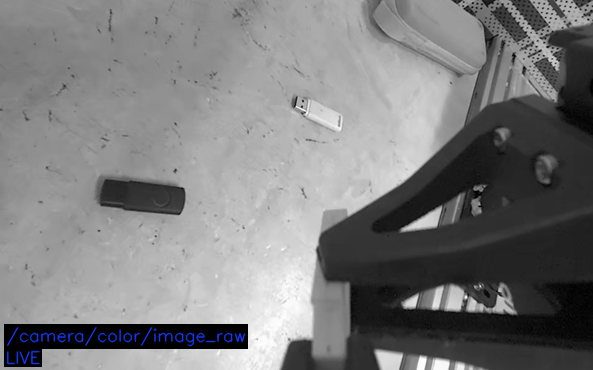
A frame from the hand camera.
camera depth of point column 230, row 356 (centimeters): 31.6
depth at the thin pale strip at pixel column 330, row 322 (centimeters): 10.1
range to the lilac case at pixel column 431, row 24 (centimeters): 46.9
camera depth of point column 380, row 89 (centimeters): 46.0
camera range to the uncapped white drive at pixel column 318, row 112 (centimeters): 39.7
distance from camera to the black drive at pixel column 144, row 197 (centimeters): 29.7
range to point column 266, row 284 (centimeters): 34.0
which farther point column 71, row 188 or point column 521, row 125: point column 71, row 188
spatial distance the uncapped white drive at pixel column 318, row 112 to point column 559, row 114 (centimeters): 28.8
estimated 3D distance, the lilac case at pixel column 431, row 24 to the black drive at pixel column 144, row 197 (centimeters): 37.1
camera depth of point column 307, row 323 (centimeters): 35.2
